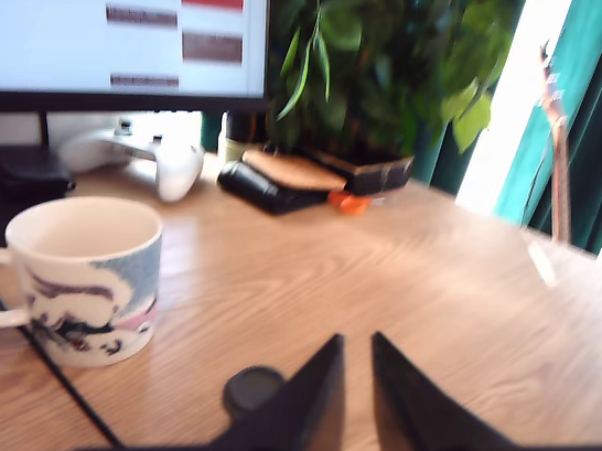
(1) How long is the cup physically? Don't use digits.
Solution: eleven centimetres
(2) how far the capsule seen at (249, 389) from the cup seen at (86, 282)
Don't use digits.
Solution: eleven centimetres
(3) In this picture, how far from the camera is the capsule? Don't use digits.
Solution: twenty-eight centimetres
